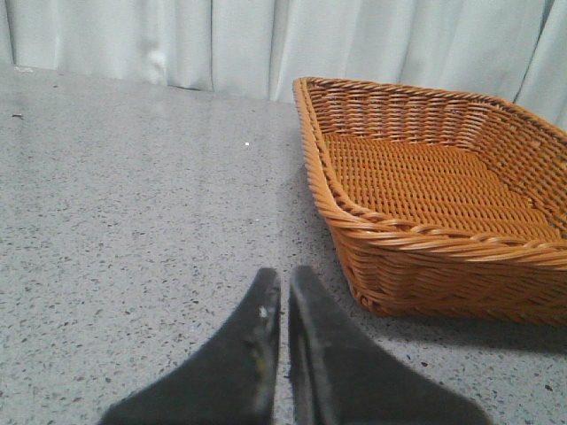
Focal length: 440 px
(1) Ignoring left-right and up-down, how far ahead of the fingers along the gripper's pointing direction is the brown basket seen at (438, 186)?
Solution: Approximately 26.3 cm.
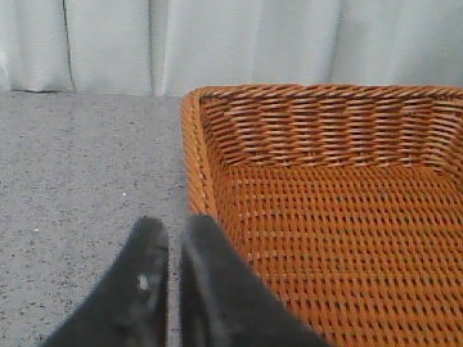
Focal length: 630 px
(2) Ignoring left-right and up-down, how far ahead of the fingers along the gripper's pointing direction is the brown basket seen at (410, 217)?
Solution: Approximately 27.5 cm.
